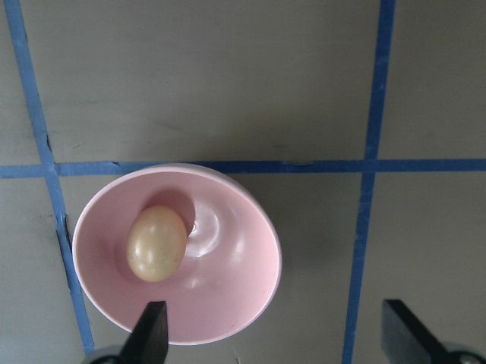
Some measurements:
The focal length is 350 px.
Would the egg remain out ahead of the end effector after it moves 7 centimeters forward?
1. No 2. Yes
2
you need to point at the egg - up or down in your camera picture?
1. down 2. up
2
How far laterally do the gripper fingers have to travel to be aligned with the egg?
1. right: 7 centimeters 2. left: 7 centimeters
2
